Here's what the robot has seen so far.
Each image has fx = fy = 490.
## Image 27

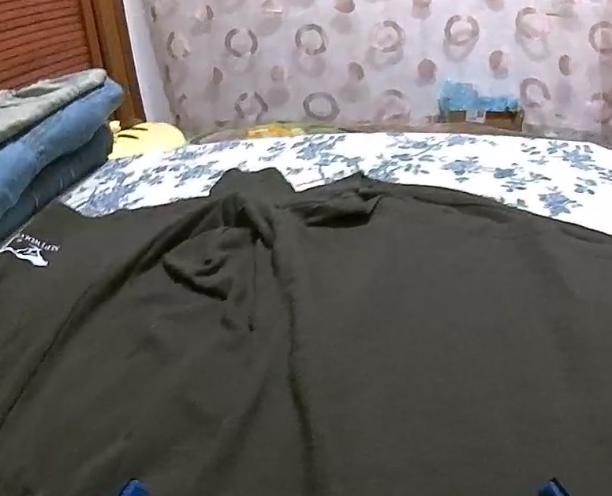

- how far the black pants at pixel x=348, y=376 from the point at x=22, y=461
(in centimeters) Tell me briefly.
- That's roughly 14.3cm.
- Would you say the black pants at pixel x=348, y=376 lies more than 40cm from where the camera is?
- No.
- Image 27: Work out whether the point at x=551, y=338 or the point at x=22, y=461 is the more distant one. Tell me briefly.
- That would be the point at x=551, y=338.
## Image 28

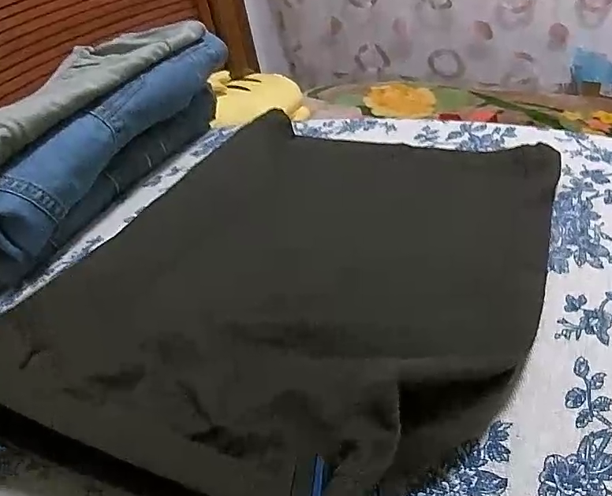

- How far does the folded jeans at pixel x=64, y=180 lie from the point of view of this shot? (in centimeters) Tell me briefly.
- Close to 32.2cm.
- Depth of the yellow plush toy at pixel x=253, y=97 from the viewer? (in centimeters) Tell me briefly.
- Around 116.8cm.
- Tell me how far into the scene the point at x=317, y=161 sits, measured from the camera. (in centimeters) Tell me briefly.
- Close to 33.6cm.
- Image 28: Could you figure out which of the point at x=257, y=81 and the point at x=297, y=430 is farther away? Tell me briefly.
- The point at x=257, y=81 is the more distant one.
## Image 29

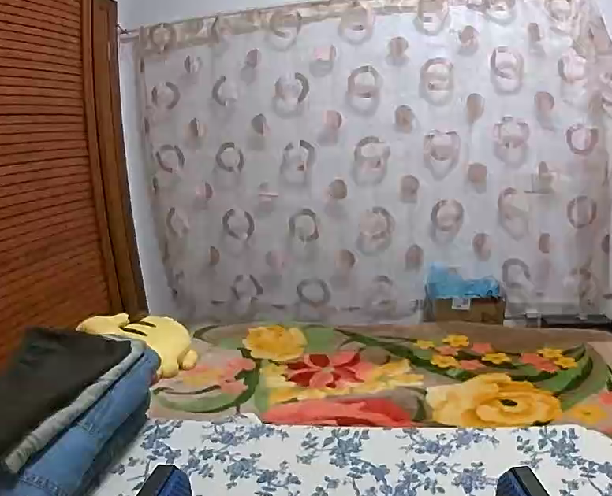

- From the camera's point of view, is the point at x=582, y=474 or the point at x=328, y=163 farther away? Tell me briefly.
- The point at x=328, y=163 lies farther out.
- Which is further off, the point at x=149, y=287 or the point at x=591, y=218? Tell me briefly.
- It would be the point at x=149, y=287.
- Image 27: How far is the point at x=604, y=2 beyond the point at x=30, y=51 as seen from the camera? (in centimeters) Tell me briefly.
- The gap is 55.8cm.
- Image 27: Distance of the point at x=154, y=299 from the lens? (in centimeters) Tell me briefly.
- The depth is 28.0cm.
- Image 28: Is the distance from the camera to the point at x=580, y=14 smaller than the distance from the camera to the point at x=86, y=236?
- No.
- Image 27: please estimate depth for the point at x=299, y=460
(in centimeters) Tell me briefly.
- About 16.1cm.
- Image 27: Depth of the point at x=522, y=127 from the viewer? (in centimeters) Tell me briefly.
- Looks like 186.2cm.
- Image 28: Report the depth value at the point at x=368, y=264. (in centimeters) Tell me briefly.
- 23.0cm from the camera.
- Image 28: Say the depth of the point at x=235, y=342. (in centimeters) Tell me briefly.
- The depth is 19.9cm.
